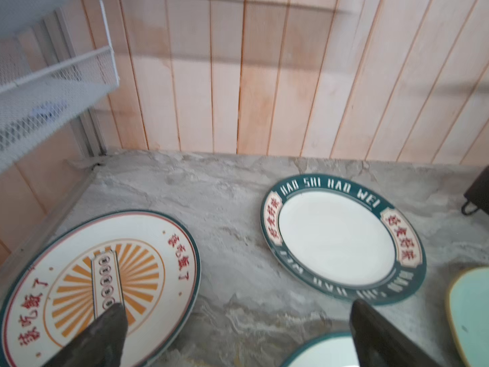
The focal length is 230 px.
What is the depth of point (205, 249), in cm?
28.3
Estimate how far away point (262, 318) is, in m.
0.23
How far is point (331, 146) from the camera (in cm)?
47.2
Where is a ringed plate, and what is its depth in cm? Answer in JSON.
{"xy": [127, 259], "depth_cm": 25.9}
